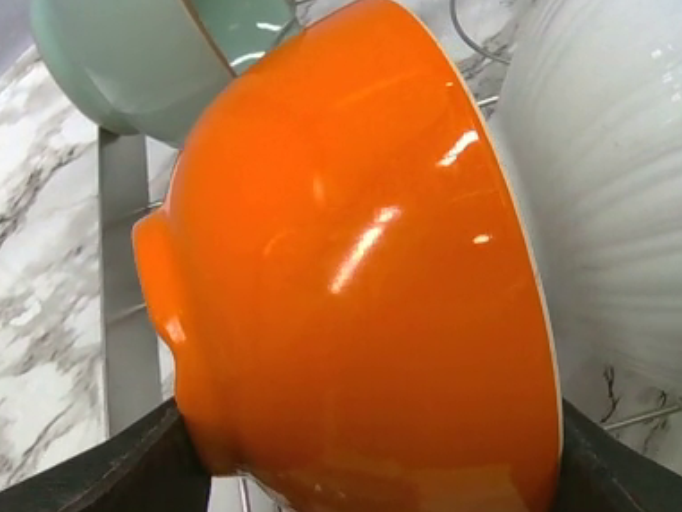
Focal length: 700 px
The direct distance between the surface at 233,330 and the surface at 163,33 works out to five inches.
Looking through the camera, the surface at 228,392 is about five inches away.
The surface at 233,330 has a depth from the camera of four inches.
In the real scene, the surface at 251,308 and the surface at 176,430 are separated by one inch, point to point.
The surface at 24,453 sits eleven inches from the camera.
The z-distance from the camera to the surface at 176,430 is five inches.
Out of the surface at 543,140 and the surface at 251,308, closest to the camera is the surface at 251,308.
